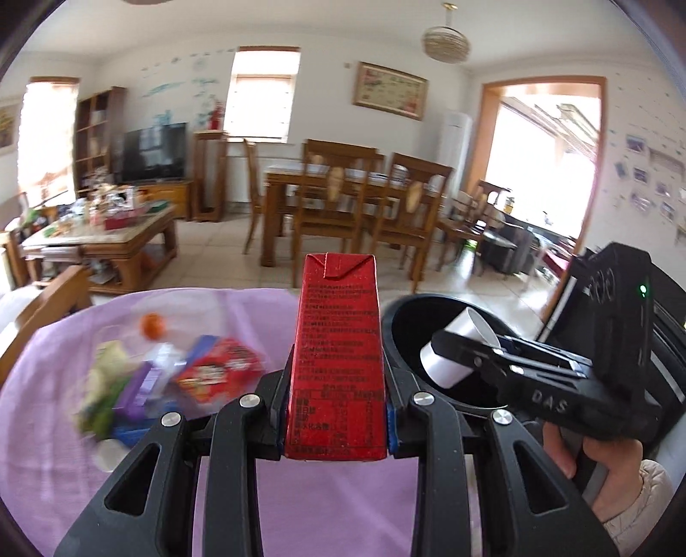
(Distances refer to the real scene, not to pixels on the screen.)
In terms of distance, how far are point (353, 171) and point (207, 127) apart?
238.2cm

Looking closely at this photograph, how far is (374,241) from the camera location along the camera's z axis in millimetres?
1791

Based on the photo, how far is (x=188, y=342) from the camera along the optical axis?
29.6 centimetres

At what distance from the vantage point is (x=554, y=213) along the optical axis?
3198mm

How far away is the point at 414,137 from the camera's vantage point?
3.056 m

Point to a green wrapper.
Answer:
(103, 386)

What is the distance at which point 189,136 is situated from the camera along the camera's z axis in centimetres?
252.5

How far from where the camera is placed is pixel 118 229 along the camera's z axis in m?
1.207

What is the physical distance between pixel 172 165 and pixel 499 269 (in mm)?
4106

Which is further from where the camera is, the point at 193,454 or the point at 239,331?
the point at 239,331

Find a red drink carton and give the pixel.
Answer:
[337,356]

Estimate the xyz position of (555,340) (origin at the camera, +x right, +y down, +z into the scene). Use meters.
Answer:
(1.731, 0.433, 1.537)

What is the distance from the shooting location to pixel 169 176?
2527 millimetres

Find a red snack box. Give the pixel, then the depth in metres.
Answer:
[219, 369], 0.237 metres

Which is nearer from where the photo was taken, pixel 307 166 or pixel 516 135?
pixel 307 166

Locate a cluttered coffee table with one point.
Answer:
[103,240]

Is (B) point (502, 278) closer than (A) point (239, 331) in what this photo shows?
No

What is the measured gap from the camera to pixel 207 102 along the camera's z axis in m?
2.398

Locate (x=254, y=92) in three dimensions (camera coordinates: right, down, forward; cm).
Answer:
(-103.1, -241.7, 252.7)

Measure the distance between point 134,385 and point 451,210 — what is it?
3.576 meters

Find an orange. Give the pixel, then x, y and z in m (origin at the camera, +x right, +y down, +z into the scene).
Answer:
(153, 324), at (-0.234, 0.049, 0.276)

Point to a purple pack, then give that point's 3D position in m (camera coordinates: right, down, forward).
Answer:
(142, 381), at (-0.191, 0.094, 0.194)

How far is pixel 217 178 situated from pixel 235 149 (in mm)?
469
